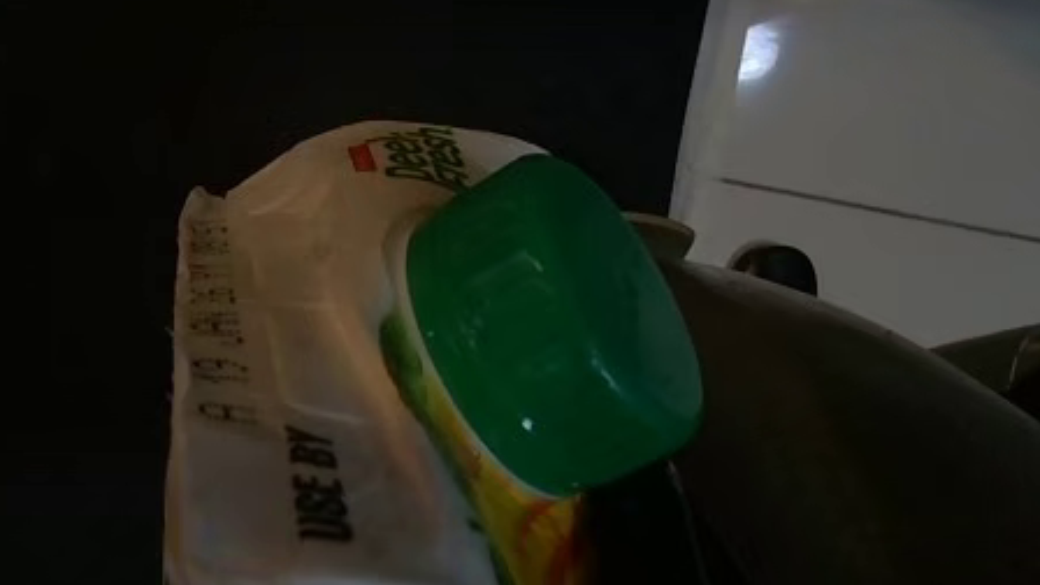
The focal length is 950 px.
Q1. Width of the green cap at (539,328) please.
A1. Approximately 19 mm

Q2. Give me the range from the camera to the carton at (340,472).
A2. Approximately 67 mm

